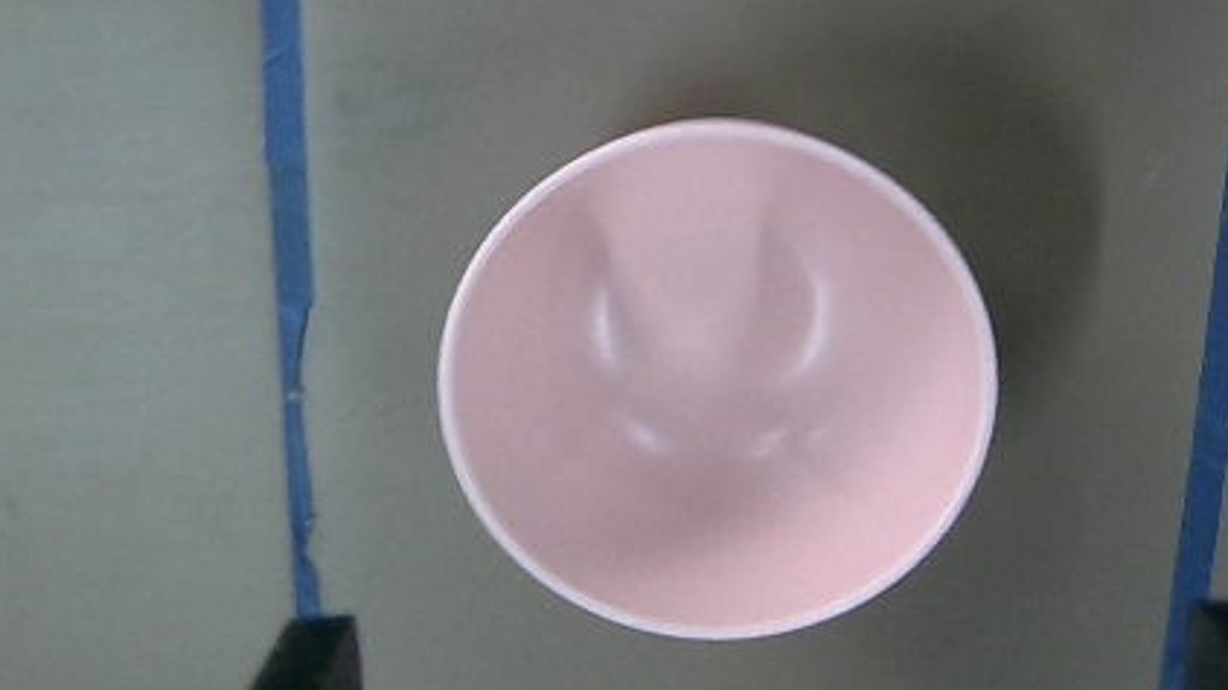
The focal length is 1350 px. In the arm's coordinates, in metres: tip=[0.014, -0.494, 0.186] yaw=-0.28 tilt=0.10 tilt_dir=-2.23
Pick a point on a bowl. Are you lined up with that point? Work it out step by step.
Bowl: at (720, 350)
Going straight down, the gripper lands at: (744, 248)
Offset right in the image ≈ -0.006 m
Offset up in the image ≈ -0.027 m
Image right, in the arm's axes = (cos(yaw), sin(yaw)) = (cos(-0.28), sin(-0.28)) = (0.961, -0.276)
Image up, in the arm's axes = (-sin(yaw), cos(yaw)) = (0.276, 0.961)
Move = offset right × image right + offset up × image up = -0.006 × (0.961, -0.276) + (-0.027) × (0.276, 0.961) = (-0.013, -0.024) m
Goal = tip + move = (0.014, -0.494) + (-0.013, -0.024) = (0.001, -0.518) m
Distance to move = √((-0.013)² + (-0.024)²) = 0.027 m
Lined up (within 0.02 m)? 0.027 ≥ 0.02, so no
